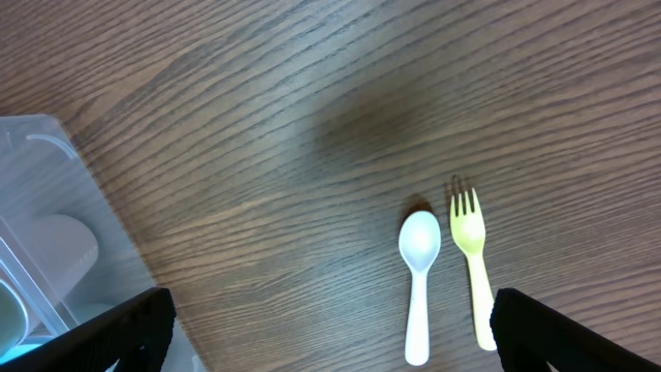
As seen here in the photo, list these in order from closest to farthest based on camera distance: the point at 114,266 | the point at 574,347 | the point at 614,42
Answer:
the point at 574,347
the point at 614,42
the point at 114,266

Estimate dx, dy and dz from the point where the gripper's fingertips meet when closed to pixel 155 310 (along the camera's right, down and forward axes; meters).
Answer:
(-0.045, -0.002, -0.008)

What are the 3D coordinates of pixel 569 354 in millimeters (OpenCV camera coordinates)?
(47, 33, 65)

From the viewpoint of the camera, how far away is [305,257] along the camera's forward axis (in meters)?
0.29

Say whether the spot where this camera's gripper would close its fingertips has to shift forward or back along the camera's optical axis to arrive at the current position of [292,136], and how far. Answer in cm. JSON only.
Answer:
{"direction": "forward", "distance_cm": 15.7}

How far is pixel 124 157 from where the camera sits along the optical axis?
26.8 cm

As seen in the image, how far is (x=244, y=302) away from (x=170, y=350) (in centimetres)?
10.2

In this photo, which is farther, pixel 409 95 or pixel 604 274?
pixel 604 274

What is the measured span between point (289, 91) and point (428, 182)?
124 mm

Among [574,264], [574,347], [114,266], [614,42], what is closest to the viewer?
[574,347]

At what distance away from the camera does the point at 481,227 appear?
258mm

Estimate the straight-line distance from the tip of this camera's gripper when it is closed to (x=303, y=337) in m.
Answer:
0.25

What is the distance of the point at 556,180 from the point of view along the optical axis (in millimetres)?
248

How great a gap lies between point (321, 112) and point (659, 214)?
0.27 meters

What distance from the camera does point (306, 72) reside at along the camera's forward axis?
0.774 ft

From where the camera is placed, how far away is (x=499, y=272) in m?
0.28

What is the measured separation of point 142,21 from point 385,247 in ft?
0.81

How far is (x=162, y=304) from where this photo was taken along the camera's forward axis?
0.09m

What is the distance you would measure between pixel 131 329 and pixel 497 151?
0.24 meters

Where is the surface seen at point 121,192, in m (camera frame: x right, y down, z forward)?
(-0.172, 0.007, 0.278)

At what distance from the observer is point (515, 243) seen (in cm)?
26.8

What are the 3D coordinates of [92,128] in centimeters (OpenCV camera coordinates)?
(-18.5, -4.4, 26.1)

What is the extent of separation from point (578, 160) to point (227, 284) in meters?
0.30

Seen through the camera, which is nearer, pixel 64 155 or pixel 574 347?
pixel 574 347

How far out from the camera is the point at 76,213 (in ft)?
0.94

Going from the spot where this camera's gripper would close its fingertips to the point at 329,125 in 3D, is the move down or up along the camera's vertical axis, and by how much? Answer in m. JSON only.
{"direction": "up", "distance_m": 0.078}

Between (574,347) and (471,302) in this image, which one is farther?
(471,302)
